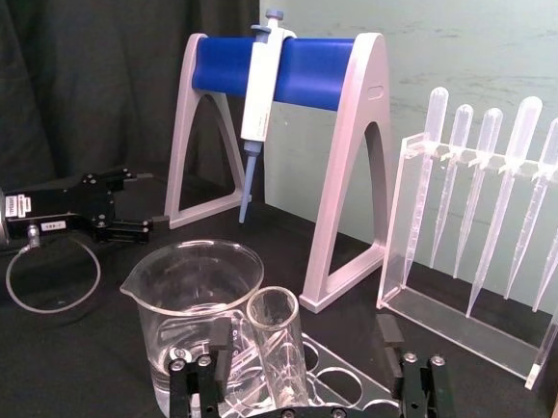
**Question:** Depth estimate for the surface at 126,163, please.
**Answer:** Roughly 868 mm.

**Question:** What's the depth of the surface at 346,300 in this frame?
**Answer:** Roughly 430 mm.

**Question:** How much further away from here is the surface at 327,154 than the surface at 363,84?
**Answer:** Roughly 563 mm.

**Question:** In this photo, does the surface at 54,337 lie less than 240 mm from the point the shot was taken from?
**Answer:** No.

